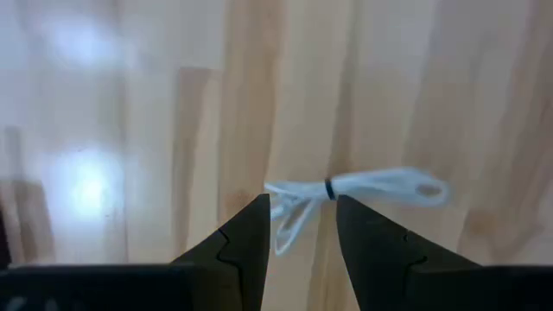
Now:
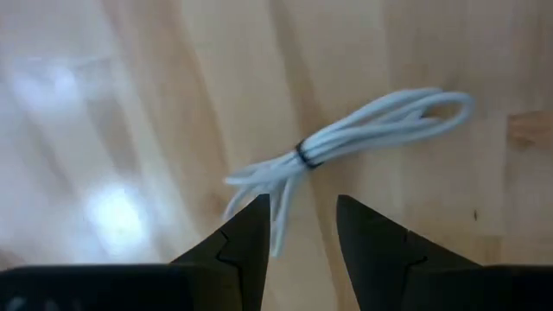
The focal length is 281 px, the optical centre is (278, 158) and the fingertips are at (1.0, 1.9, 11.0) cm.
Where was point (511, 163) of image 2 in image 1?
[463, 242]
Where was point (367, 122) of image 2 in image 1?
[379, 179]
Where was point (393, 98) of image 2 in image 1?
[400, 172]
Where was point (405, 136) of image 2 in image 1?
[402, 199]
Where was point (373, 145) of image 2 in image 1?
[381, 197]
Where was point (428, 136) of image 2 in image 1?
[416, 204]
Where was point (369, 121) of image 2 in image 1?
[380, 179]
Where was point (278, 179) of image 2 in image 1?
[304, 198]
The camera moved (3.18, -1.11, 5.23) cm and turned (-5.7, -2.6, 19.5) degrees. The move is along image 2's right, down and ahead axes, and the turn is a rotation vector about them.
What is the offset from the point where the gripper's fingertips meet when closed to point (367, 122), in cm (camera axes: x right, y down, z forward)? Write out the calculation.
Match in image 1: (379, 179)
Lens distortion: small
Corrected for the turn = (379, 179) rotated by (5.7, 2.6, -19.5) degrees = (390, 114)
Parallax in x = 390 − 367 = 23 px
Pixels from centre = 390 − 278 = 112 px
Depth = (focal length × move right − pixels from centre × move ahead) / parallax = (281 × 3.18 − 112 × 5.23) / 23 = (893.58 − 585.76) / 23 = 307.82 / 23 = 13.4 cm
Right of the camera = (x − centre x) × depth / focal length = (367 − 278) × 13.4 / 281 = 4.2 cm
Down from the camera = (y − centre y) × depth / focal length = (122 − 158) × 13.4 / 281 = -1.7 cm
From the fingertips = (right, down, depth) − fingertips = (4.2, -1.7, 13.4) − (1.0, 1.9, 11.0) = (3.2, -3.6, 2.4) cm
Is that point where the fingertips would close? no
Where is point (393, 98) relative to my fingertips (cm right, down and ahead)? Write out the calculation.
Match in image 1: (400, 172)
Lens distortion: small
Corrected for the turn = (400, 172) rotated by (5.7, 2.6, -19.5) degrees = (409, 100)
Parallax in x = 409 − 393 = 16 px
Pixels from centre = 409 − 278 = 131 px
Depth = (focal length × move right − pixels from centre × move ahead) / parallax = (281 × 3.18 − 131 × 5.23) / 16 = (893.58 − 685.13) / 16 = 208.45 / 16 = 13.0 cm
Right of the camera = (x − centre x) × depth / focal length = (393 − 278) × 13.0 / 281 = 5.3 cm
Down from the camera = (y − centre y) × depth / focal length = (98 − 158) × 13.0 / 281 = -2.8 cm
From the fingertips = (right, down, depth) − fingertips = (5.3, -2.8, 13.0) − (1.0, 1.9, 11.0) = (4.3, -4.7, 2.0) cm
Is that point where the fingertips would close? no
